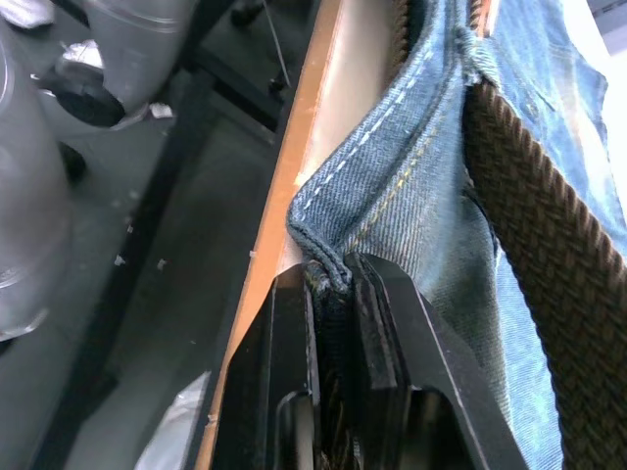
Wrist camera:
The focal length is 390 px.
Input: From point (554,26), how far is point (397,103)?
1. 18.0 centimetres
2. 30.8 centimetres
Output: 2. 30.8 centimetres
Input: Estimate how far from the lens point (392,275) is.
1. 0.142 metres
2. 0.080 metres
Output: 2. 0.080 metres
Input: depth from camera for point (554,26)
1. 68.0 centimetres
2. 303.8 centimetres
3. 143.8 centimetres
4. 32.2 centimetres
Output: 4. 32.2 centimetres
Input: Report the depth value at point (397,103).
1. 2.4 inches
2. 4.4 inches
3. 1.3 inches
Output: 2. 4.4 inches
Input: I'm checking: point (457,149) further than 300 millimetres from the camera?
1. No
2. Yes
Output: 1. No
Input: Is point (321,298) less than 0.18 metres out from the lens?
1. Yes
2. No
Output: 1. Yes
